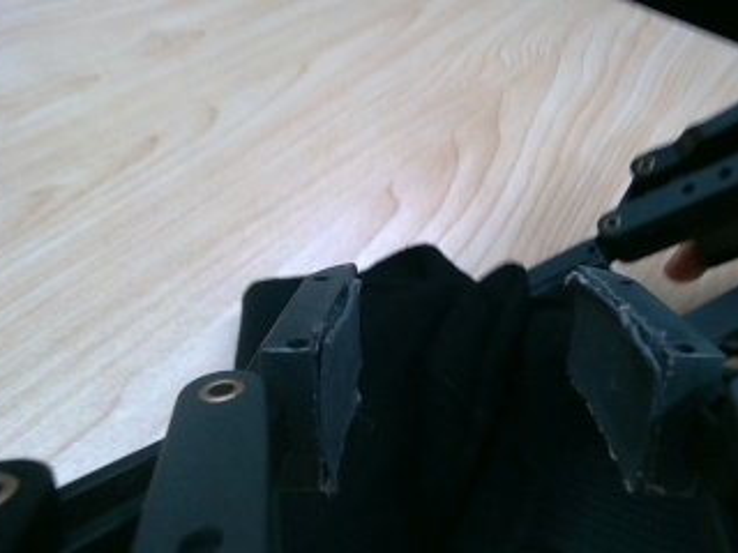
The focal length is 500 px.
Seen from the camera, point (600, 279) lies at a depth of 3.5 inches.
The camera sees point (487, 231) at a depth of 8.4 inches.
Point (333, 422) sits 3.2 inches from the camera.
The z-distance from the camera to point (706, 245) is 6.4 inches.
